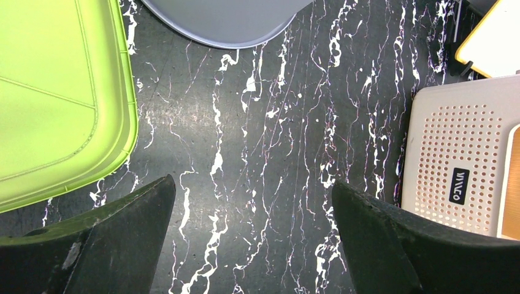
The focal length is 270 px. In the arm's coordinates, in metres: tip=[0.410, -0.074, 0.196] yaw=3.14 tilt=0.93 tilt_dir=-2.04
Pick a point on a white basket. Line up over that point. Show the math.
White basket: pixel (465, 119)
Where the gripper would land: (174, 155)
Offset right in the image ~ 0.430 m
Offset up in the image ~ 0.046 m
Image right, in the arm's axes = (cos(yaw), sin(yaw)) = (cos(3.14), sin(3.14)) = (-1.000, 0.002)
Image up, in the arm's axes = (-sin(yaw), cos(yaw)) = (-0.002, -1.000)
Move = offset right * image right + offset up * image up = 0.430 * (-1.000, 0.002) + 0.046 * (-0.002, -1.000) = (-0.430, -0.045) m
New position = tip + move = (0.410, -0.074) + (-0.430, -0.045) = (-0.020, -0.119) m
Distance to move = sqrt((-0.430)**2 + (-0.045)**2) = 0.432 m
Lined up to begin with (within 0.02 m)? 0.432 >= 0.02, so no
